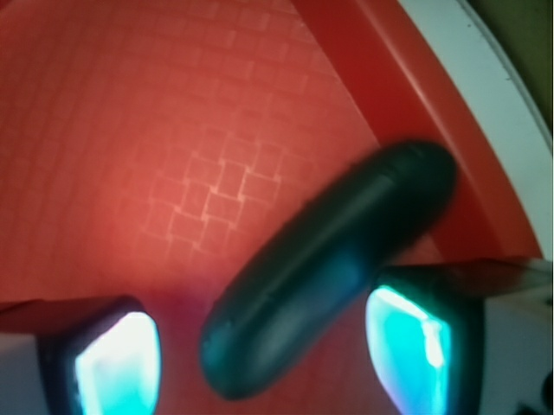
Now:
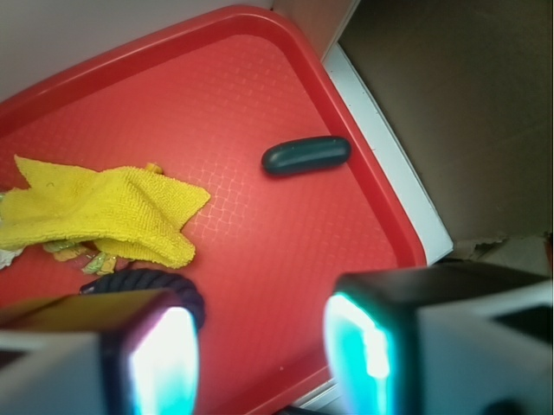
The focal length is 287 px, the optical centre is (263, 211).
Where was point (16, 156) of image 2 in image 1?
out of view
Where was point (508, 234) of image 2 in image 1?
out of view
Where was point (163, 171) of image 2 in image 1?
out of view
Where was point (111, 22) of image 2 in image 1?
out of view
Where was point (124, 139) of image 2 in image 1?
out of view
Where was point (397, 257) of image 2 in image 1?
out of view
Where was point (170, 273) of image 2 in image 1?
out of view
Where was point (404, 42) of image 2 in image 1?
out of view
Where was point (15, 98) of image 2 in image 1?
out of view
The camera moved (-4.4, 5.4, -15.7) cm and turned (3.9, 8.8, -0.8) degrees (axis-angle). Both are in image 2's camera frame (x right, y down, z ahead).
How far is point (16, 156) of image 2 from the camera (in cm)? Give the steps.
Same point in image 1: out of view, so can't triangulate
Depth by eye ≈ 21.0 cm
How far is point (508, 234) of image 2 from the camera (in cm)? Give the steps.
Same point in image 1: out of view, so can't triangulate
Depth by eye ≈ 20.4 cm
